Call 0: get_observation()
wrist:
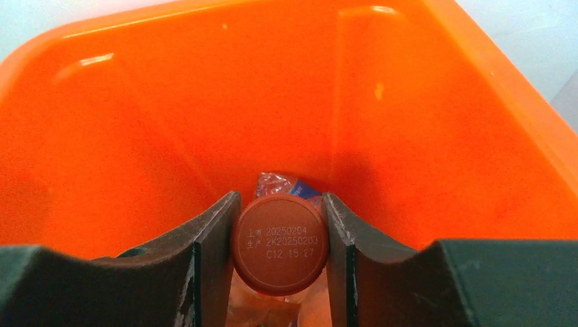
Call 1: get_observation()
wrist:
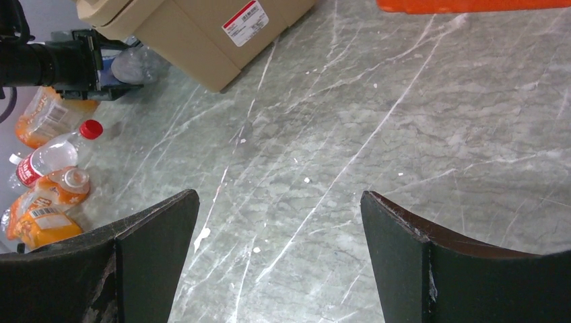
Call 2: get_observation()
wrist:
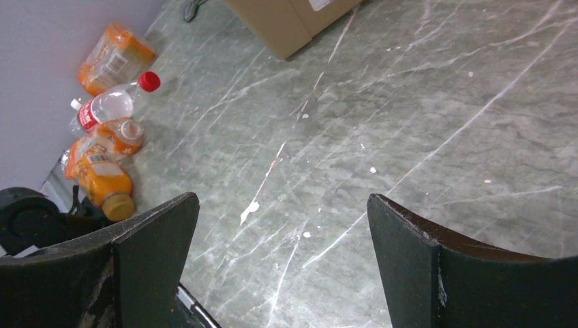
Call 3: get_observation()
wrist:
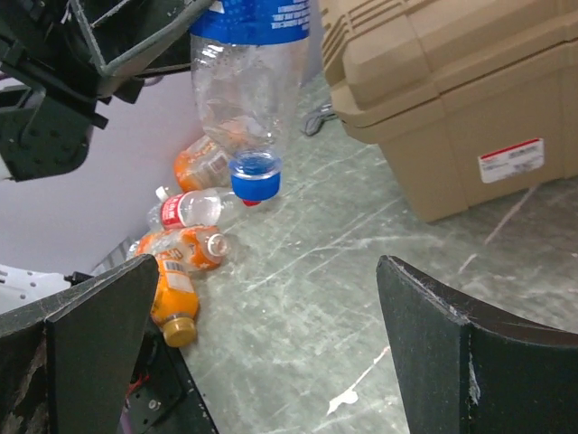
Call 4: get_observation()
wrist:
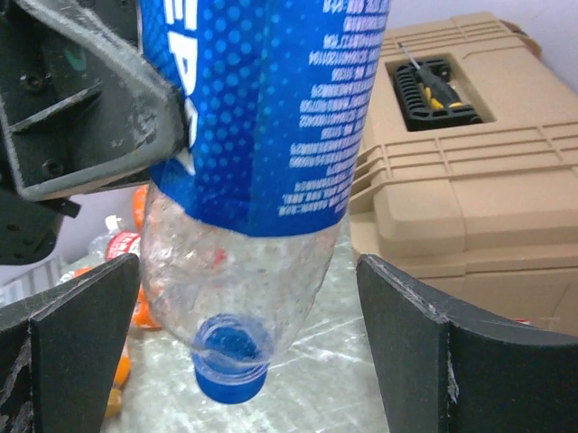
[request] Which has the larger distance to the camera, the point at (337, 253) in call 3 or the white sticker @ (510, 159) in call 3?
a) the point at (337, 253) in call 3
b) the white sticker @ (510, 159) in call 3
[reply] a
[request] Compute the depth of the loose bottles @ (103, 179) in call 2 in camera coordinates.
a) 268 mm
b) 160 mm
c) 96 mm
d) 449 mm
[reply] d
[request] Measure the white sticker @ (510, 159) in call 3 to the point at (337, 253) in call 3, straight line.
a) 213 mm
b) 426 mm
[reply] a
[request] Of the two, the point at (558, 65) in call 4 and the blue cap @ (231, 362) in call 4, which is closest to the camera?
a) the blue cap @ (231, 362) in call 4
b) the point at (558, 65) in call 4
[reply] a
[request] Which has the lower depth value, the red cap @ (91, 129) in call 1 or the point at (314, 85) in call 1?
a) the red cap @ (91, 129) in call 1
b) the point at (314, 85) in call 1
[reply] b
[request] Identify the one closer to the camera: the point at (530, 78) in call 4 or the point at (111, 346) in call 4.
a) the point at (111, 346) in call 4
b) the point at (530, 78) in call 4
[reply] a
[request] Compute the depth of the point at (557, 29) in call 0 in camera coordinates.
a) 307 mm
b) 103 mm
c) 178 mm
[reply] a
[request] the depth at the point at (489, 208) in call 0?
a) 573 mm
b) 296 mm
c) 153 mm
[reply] c
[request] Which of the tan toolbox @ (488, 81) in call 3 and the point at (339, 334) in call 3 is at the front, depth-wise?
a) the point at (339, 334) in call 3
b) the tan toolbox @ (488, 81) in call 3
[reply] b
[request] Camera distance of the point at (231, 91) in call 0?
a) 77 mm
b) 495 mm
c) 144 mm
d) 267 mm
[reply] d
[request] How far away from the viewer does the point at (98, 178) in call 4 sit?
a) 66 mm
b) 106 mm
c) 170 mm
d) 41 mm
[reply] b
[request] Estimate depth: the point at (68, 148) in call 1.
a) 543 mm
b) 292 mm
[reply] a
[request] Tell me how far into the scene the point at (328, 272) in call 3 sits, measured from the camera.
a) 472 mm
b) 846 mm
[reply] a
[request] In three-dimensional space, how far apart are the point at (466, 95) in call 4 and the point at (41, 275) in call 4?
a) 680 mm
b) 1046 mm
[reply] a
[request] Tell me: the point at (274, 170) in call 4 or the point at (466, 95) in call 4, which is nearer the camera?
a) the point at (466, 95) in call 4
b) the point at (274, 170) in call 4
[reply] b
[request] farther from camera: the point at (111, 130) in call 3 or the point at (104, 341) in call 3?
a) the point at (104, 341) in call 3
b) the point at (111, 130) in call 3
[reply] b
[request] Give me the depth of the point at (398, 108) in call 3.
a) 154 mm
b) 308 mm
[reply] b
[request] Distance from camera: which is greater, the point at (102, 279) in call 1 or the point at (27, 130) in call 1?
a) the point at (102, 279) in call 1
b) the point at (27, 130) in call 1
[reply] b
